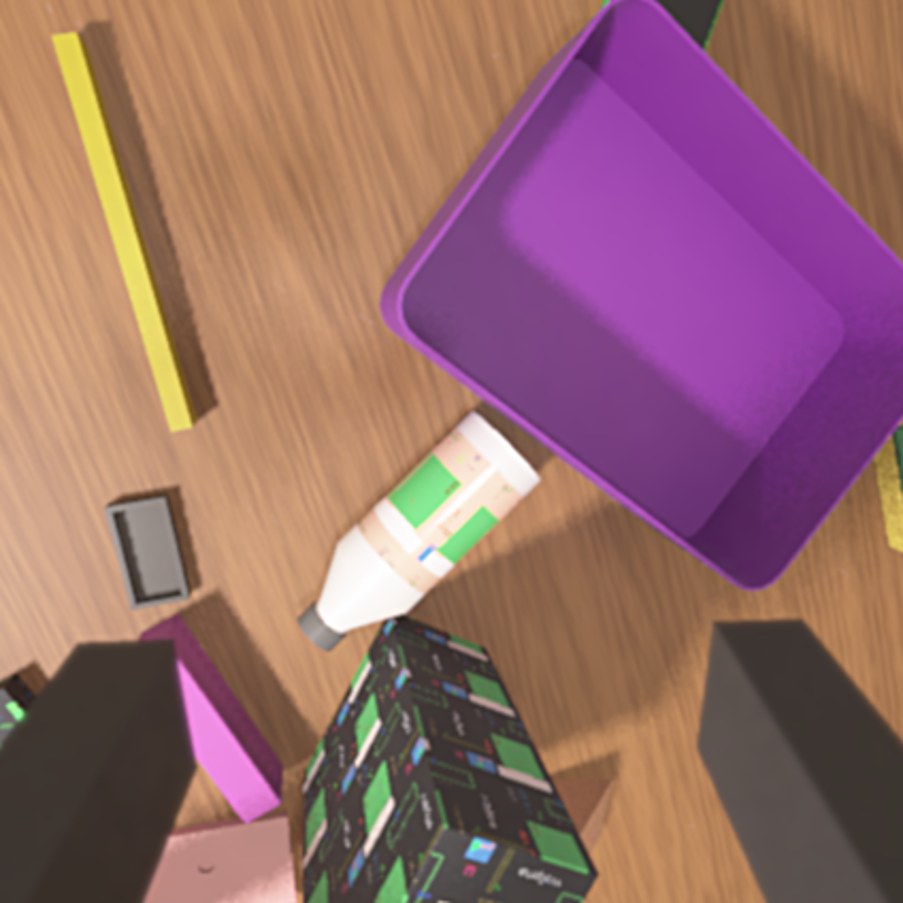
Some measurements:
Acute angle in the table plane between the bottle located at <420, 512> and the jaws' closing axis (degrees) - 42°
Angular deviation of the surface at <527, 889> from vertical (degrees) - 90°
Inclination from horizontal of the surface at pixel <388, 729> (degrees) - 90°
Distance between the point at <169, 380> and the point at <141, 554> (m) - 0.114 m
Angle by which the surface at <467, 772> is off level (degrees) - 90°
